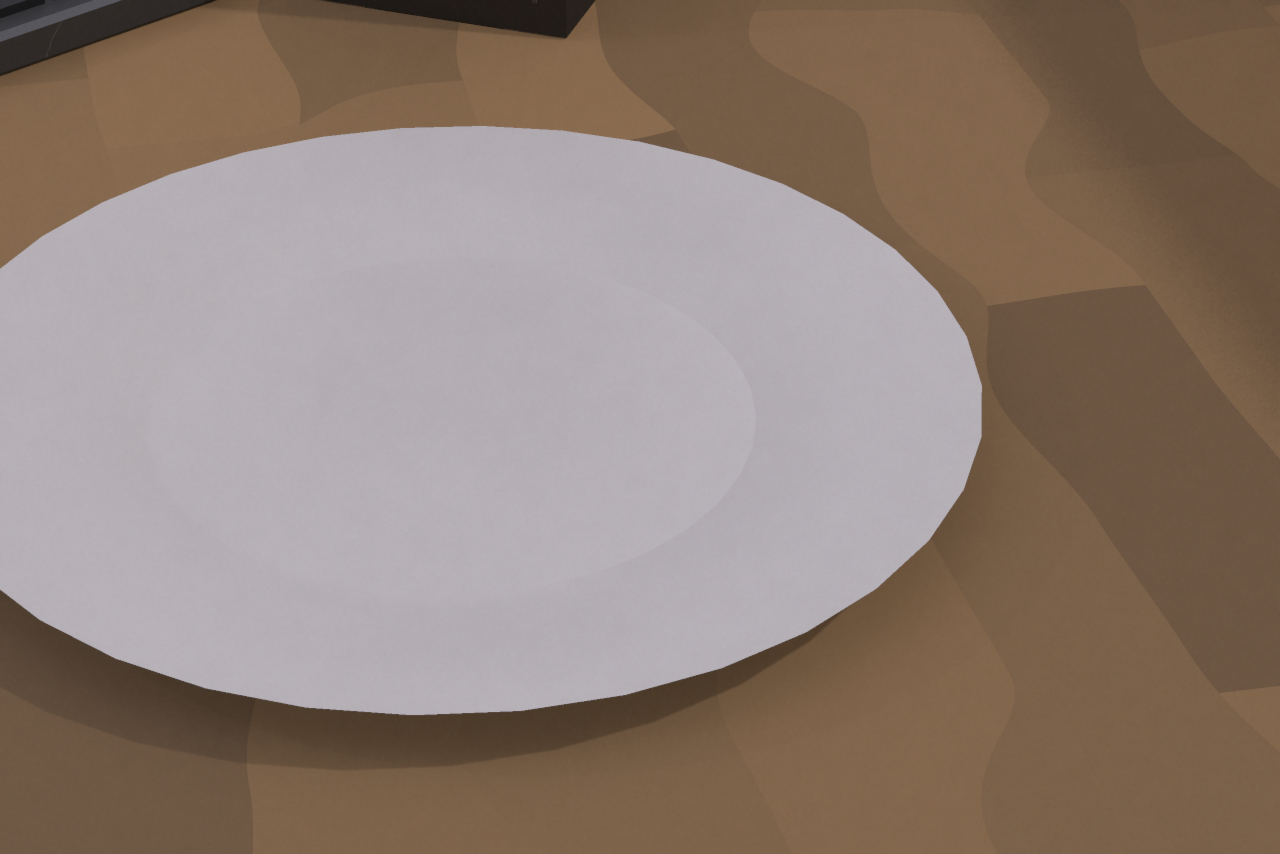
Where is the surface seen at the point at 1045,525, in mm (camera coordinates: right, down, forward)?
(95, 23, 703)

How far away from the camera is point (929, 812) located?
61.9 cm

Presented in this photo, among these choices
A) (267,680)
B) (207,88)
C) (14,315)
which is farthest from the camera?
(207,88)

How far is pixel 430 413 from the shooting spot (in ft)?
2.404

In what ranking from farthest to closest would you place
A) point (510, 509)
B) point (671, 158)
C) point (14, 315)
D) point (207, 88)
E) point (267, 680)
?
1. point (207, 88)
2. point (671, 158)
3. point (14, 315)
4. point (510, 509)
5. point (267, 680)

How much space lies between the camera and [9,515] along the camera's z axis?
2.233 feet

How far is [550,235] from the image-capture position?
31.45 inches

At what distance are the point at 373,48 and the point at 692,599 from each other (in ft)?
0.994

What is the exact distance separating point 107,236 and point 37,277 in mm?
26

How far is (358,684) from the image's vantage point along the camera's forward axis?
0.630 metres

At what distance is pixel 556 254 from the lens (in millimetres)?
794

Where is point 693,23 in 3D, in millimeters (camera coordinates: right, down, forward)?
(16, -124, 921)

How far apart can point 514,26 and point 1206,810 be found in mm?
389

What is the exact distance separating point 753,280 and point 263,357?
0.420 feet

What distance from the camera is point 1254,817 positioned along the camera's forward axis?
61.8 cm

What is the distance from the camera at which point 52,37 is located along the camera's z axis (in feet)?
2.925

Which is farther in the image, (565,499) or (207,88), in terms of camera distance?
(207,88)

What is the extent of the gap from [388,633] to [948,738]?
12.3cm

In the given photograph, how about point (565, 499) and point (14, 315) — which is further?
point (14, 315)

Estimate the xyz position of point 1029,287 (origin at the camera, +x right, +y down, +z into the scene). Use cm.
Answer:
(10.3, -3.7, 79.3)

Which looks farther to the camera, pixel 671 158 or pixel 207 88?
pixel 207 88

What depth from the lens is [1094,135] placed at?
2.833 ft
